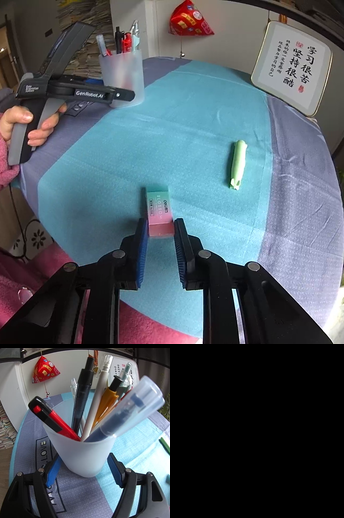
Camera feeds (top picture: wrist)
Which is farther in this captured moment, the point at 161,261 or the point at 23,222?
the point at 23,222

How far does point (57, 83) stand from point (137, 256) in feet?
0.609

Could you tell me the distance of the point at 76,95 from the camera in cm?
14.7

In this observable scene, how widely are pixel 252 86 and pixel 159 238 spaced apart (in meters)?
0.422

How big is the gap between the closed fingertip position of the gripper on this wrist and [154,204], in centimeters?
1.9

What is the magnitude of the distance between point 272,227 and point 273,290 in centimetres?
9.3

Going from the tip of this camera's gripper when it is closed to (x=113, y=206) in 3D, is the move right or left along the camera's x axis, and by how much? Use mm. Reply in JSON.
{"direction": "left", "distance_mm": 45}

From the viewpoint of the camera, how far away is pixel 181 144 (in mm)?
190

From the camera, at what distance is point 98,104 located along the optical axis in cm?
26.1

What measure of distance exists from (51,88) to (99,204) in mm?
141

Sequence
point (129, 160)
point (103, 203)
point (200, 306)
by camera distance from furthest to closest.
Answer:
point (129, 160)
point (103, 203)
point (200, 306)

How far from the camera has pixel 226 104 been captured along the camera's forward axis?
26.7cm

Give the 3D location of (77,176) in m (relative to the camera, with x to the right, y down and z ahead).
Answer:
(-0.105, 0.004, 0.160)

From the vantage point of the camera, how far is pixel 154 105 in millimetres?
254

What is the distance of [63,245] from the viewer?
0.372 ft

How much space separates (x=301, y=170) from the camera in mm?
170

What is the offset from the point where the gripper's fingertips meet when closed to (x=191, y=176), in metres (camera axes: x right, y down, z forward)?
(0.027, -0.040, 0.035)

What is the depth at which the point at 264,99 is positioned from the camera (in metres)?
0.297

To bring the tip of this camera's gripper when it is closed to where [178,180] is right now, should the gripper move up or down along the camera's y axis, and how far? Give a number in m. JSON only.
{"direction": "up", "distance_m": 0.035}

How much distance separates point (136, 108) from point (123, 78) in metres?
0.056

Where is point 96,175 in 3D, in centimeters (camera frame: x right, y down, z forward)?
(-8.0, 0.3, 16.0)

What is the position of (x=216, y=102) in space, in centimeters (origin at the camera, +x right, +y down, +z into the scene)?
(8.0, -12.5, 26.7)

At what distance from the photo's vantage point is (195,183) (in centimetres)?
15.6

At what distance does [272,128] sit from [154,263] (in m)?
0.257

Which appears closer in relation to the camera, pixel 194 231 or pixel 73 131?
pixel 194 231

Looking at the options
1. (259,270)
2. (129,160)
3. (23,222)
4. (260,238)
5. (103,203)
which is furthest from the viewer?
(23,222)

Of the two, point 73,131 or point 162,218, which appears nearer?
point 162,218
